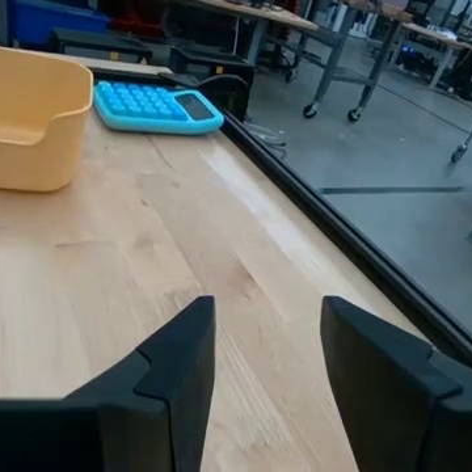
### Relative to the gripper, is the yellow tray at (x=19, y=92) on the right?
no

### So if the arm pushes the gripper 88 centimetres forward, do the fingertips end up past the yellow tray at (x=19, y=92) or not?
yes

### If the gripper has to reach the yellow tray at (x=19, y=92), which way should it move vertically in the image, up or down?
up

